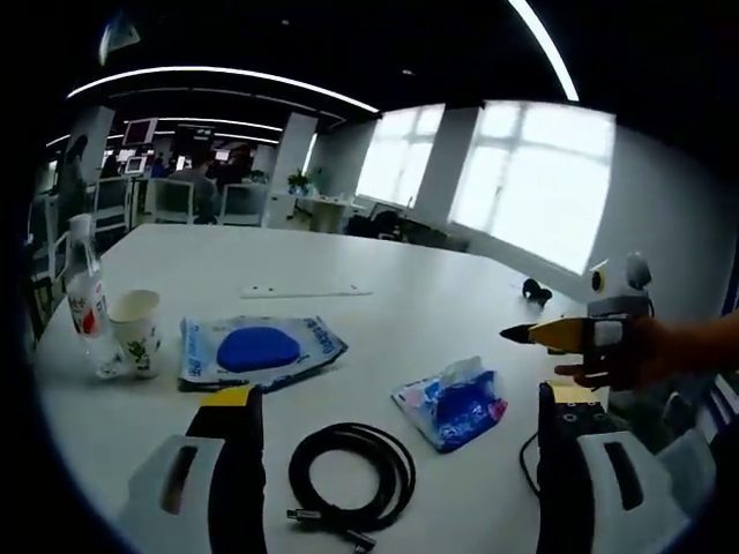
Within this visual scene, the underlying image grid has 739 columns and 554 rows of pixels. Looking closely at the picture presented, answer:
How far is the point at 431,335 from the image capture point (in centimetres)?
46.0

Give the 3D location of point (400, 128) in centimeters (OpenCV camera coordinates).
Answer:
(12.7, -272.7, 363.9)

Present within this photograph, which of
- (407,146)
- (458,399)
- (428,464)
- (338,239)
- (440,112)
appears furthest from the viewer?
(407,146)

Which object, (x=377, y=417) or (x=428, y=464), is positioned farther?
(x=377, y=417)

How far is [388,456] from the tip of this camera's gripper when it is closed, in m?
0.129

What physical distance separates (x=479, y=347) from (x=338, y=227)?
3120 mm

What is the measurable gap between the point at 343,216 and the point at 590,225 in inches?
118.94

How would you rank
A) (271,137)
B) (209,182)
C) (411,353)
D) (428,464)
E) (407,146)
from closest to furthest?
(428,464) → (411,353) → (209,182) → (407,146) → (271,137)

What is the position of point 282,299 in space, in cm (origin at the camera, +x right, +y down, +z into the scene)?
(-20.8, 2.7, 42.7)

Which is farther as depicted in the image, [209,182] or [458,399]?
[209,182]

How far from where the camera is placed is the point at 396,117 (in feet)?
12.140

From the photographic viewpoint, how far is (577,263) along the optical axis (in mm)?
1842

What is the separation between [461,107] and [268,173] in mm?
4477

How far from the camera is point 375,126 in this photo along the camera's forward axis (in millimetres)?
4098

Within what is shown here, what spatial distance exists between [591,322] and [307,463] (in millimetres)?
268

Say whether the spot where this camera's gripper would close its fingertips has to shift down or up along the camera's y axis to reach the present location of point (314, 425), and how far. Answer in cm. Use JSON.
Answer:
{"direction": "down", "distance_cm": 9.2}

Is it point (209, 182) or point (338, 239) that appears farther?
point (209, 182)

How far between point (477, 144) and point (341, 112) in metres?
3.504

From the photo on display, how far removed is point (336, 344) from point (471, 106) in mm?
3485

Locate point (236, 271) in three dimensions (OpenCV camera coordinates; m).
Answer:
(-0.352, -0.030, 0.468)

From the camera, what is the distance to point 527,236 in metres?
2.261

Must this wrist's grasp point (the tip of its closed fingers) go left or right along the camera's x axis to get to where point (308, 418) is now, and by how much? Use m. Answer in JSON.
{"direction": "left", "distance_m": 0.084}

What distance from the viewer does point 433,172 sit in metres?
3.078

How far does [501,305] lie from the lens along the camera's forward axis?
30.73 inches

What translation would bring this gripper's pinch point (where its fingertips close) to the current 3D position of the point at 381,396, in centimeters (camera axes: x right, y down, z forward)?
(-1.1, 8.6, 15.4)

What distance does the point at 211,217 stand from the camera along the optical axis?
1693mm

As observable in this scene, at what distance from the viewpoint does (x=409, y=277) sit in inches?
30.52
